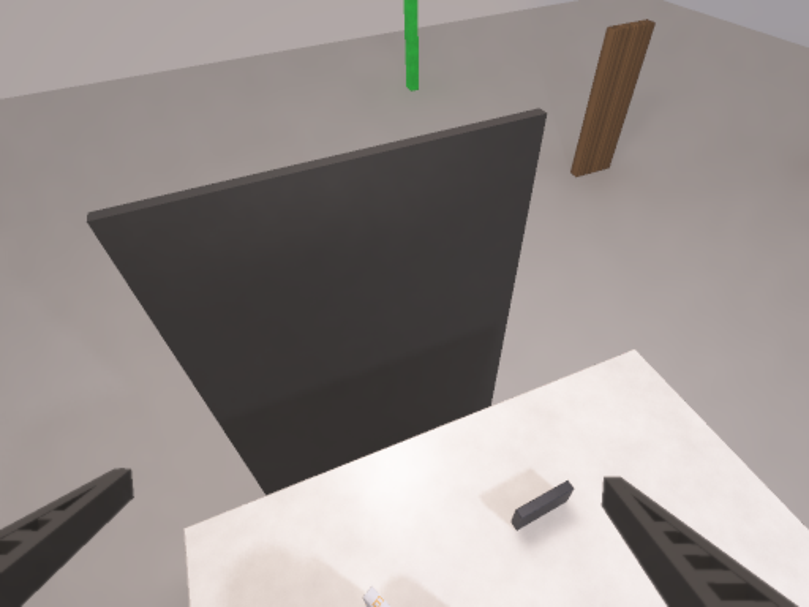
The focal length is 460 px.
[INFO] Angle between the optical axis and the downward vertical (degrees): 43
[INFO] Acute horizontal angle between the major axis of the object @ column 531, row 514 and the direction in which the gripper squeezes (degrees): 28
